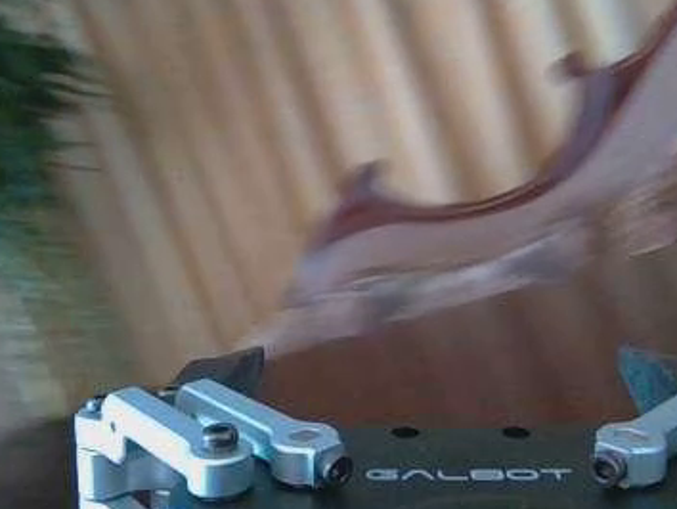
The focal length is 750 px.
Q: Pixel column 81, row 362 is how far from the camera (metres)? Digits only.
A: 2.20
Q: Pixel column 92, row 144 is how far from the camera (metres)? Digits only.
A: 2.78
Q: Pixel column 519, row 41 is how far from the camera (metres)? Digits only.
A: 2.19
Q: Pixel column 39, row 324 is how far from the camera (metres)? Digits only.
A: 2.19
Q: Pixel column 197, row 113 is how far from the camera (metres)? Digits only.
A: 2.62
